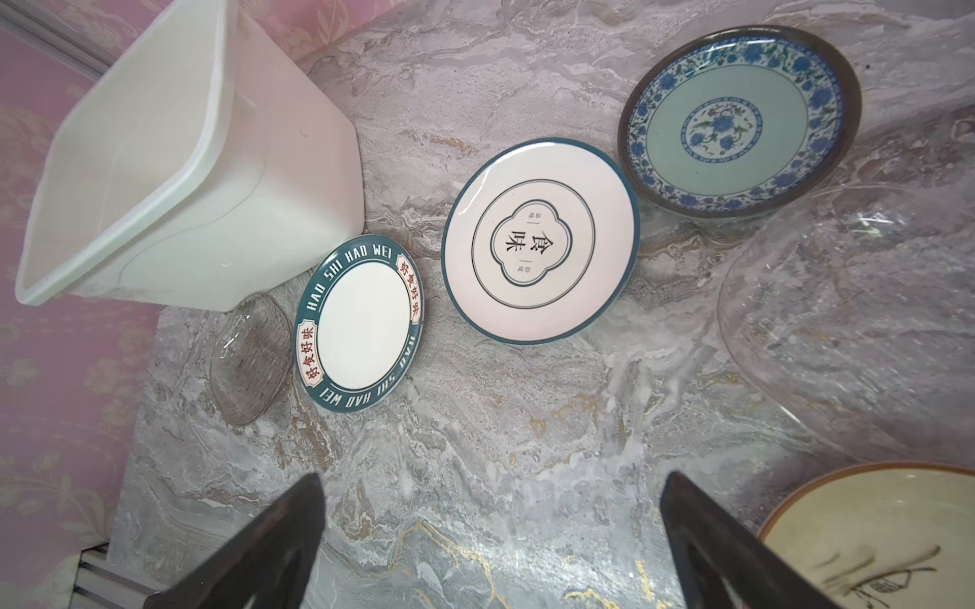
With the plastic bin at (198, 195) fixed, is moving the gripper to the right what it would take to align them?
[1] Yes [2] No
2
which way to slide the teal-rimmed plate at (360, 307) so it lines up with the gripper, left or right in the photo?
[1] left [2] right
2
For the plastic bin at (198, 195) to reach the teal-rimmed plate at (360, 307), which vertical direction in the image does it need to move?
[1] up [2] down
2
Would the fingertips end up beyond the plastic bin at (198, 195) if the gripper moved forward exactly 93 millimetres?
[1] Yes [2] No
2
